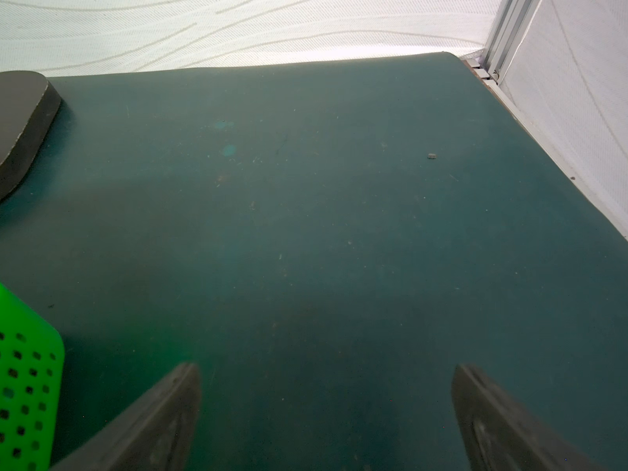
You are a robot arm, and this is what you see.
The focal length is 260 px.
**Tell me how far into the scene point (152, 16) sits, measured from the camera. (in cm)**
approx. 34.0 cm

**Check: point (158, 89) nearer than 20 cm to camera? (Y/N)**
N

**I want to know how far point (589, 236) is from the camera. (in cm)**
approx. 19.8 cm

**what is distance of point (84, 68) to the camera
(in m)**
approx. 0.373 m

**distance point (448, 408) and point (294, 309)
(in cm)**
approx. 9.8 cm

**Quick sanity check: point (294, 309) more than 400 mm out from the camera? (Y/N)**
N

